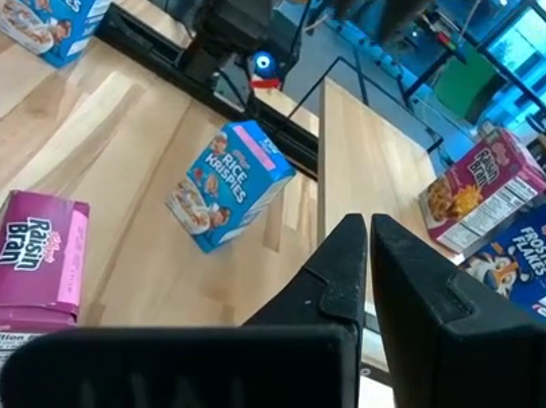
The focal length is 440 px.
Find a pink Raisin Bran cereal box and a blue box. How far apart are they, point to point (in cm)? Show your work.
Pink Raisin Bran cereal box: at (494, 179), depth: about 43.0 cm
Blue box: at (239, 174), depth: about 40.8 cm
Gap in the image plane: about 24.6 cm
Depth gap = 43.0 - 40.8 = 2.2 cm
Total distance = sqrt(gap in the image plane^2 + depth gap^2) = sqrt(24.6^2 + 2.2^2) = 24.7 cm
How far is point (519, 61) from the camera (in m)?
4.527
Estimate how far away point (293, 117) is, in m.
0.748
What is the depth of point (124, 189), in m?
0.430
